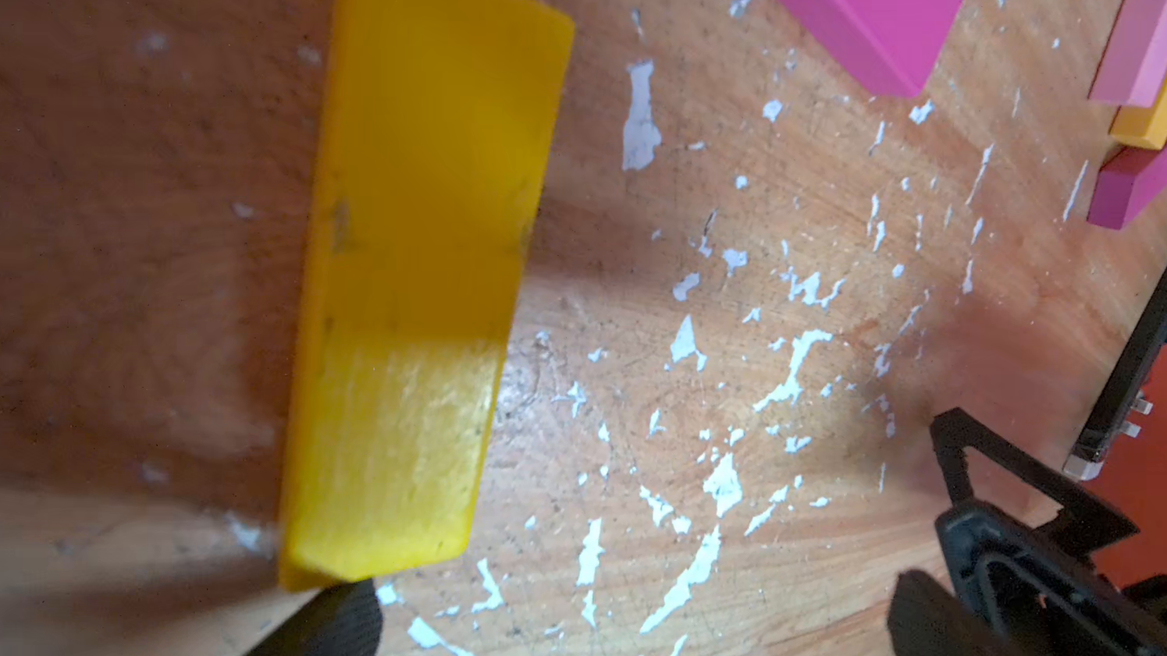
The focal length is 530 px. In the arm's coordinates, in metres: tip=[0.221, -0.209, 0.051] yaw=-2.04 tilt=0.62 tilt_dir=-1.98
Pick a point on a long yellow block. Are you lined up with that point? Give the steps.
Long yellow block: at (409, 252)
Where the gripper would land if lowered vertically: (543, 477)
Gap right in the picture: about -0.022 m
Gap up in the picture: about 0.059 m
Picture right, in the arm's axes = (cos(yaw), sin(yaw)) = (cos(-2.04), sin(-2.04)) = (-0.452, -0.892)
Picture up, in the arm's axes = (-sin(yaw), cos(yaw)) = (0.892, -0.452)
Move = gap right * picture right + gap up * picture up = -0.022 * (-0.452, -0.892) + 0.059 * (0.892, -0.452) = (0.063, -0.007) m
Target = tip + move = (0.221, -0.209) + (0.063, -0.007) = (0.284, -0.216) m
Distance to move = sqrt(0.063^2 + (-0.007)^2) = 0.063 m
Lined up (within 0.02 m)? 0.063 >= 0.02, so no
